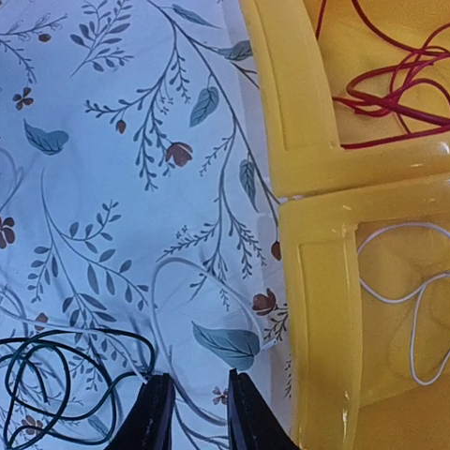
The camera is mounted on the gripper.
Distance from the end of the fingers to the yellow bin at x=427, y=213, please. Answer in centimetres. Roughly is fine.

9 cm

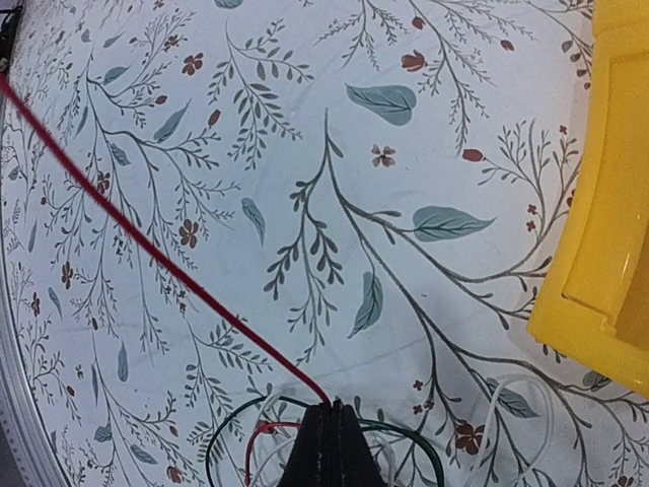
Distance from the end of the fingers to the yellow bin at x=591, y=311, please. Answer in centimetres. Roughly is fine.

8 cm

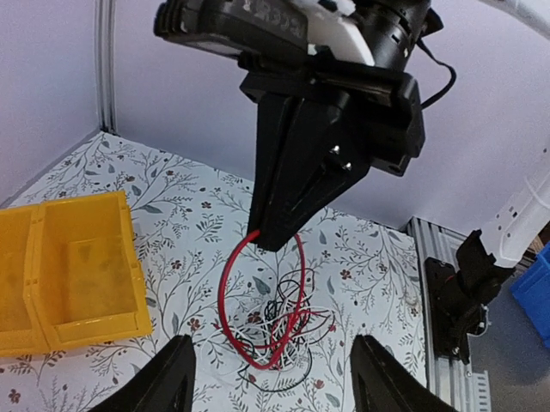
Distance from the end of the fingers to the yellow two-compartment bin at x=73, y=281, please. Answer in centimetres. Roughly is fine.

34 cm

